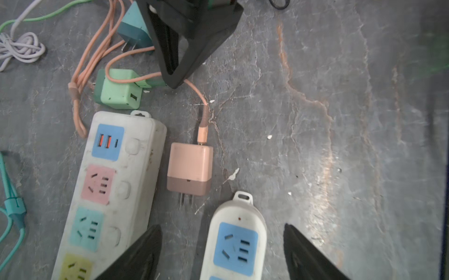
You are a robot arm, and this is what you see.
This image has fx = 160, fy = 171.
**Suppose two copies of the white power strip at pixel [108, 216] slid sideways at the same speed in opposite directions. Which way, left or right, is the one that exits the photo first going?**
left

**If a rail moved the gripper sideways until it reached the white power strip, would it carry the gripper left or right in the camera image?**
left

